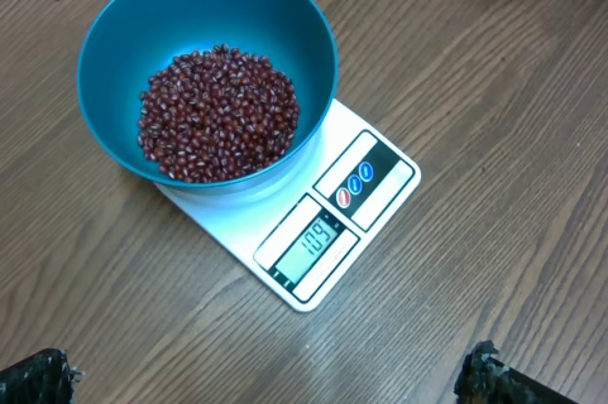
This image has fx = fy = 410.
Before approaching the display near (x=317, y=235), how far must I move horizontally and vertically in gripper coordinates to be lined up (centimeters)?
Go 3.7 centimeters right and 7.1 centimeters down.
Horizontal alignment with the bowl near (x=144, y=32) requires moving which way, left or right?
Looks like left.
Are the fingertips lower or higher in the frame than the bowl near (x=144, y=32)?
The fingertips are lower in the frame.
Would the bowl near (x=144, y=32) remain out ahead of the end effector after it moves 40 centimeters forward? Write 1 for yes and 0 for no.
0
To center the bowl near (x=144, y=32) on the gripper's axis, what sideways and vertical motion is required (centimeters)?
It's 9.3 centimeters left and 7.0 centimeters up.
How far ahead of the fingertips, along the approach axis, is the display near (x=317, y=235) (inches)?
8.3 inches forward.
